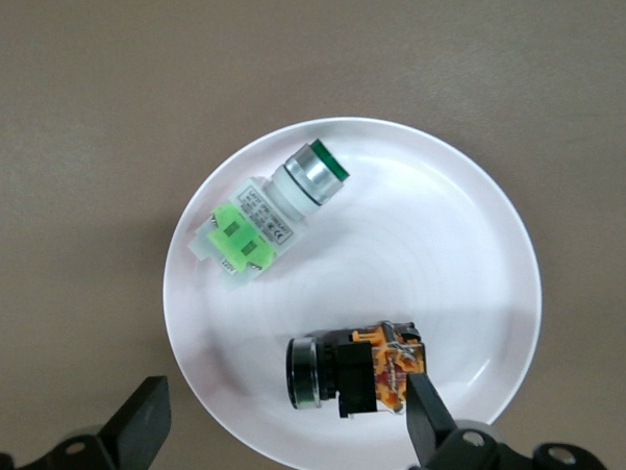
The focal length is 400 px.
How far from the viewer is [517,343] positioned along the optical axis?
19.5cm

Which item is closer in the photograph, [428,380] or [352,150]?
[428,380]

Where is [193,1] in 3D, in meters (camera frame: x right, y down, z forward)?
(-0.060, -0.116, 0.199)

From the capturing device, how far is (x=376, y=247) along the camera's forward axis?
0.208 metres

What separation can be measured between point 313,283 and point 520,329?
10.5cm

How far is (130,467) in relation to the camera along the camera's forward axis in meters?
0.117

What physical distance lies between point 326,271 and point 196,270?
68 mm

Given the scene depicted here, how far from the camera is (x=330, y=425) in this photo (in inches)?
8.84

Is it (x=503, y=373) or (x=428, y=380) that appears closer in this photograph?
(x=428, y=380)

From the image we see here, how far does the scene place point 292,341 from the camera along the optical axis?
0.206 meters

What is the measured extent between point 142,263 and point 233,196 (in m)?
0.080

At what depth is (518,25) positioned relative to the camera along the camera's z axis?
18.5 cm

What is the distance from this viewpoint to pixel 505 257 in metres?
0.193

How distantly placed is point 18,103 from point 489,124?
0.812 feet

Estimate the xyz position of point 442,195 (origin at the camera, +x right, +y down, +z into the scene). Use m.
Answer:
(0.063, -0.019, 0.197)

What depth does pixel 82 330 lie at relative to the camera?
237 mm
